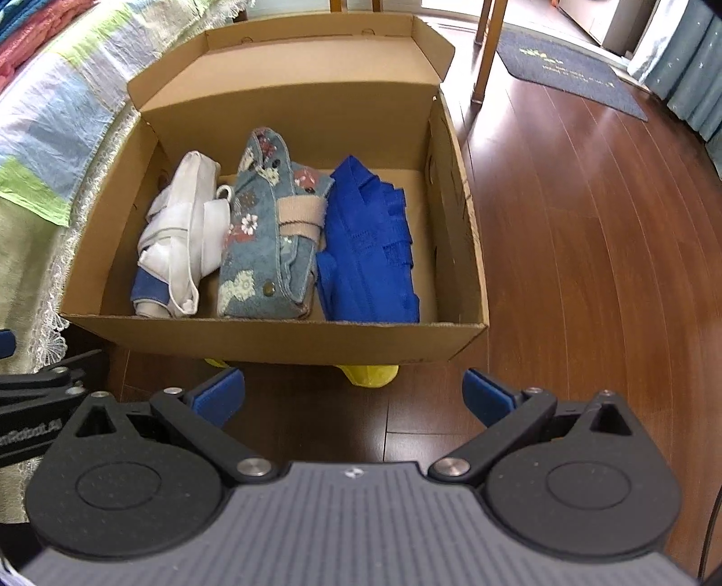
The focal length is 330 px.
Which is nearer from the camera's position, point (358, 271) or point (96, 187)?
point (358, 271)

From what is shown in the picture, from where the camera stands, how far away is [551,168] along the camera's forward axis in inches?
25.69

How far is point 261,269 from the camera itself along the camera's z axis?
28.3cm

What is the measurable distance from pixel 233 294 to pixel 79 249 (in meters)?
0.163

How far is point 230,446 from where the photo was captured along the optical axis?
65 millimetres

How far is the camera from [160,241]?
30.0cm

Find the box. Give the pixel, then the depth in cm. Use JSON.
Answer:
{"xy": [271, 338], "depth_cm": 23.7}

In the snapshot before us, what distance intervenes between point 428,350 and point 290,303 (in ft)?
0.386

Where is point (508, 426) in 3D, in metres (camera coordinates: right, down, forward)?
(0.037, 0.032, 0.070)

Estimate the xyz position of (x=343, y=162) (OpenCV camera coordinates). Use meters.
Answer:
(-0.011, -0.149, 0.367)

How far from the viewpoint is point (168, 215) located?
308 millimetres

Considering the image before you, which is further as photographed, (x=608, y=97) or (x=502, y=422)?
(x=608, y=97)

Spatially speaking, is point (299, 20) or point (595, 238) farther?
point (595, 238)

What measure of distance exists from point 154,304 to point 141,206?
0.128 m

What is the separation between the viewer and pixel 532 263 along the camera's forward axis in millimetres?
561

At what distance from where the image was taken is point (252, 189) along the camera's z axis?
0.324 m

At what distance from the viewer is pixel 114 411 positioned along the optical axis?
6.8 centimetres

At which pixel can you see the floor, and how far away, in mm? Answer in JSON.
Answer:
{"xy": [586, 270], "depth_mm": 553}

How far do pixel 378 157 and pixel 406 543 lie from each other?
402 millimetres
